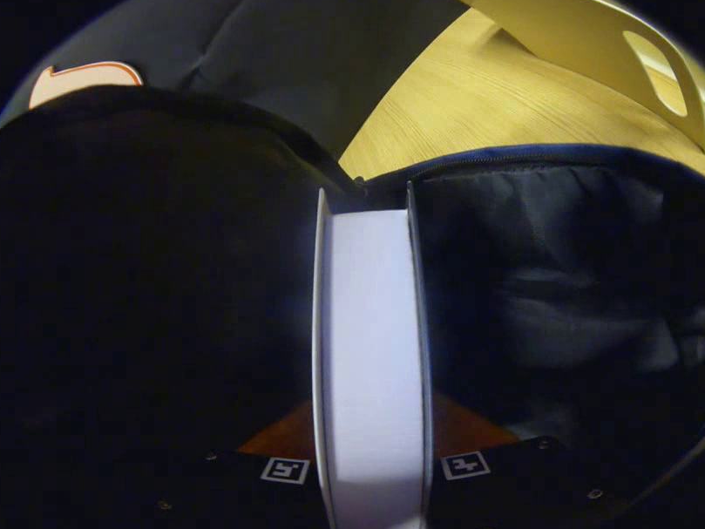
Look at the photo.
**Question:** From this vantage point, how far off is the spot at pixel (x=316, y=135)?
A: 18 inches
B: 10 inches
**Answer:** A

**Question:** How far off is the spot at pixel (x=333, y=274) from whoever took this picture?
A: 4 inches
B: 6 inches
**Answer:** A

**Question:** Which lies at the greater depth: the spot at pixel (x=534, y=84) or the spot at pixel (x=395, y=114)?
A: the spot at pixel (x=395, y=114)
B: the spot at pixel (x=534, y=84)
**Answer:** A

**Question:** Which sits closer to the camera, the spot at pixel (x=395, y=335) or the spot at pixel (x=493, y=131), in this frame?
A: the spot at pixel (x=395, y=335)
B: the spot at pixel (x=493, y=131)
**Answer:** A

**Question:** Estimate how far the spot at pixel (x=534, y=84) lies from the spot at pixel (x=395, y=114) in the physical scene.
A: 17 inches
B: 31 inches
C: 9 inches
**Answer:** C

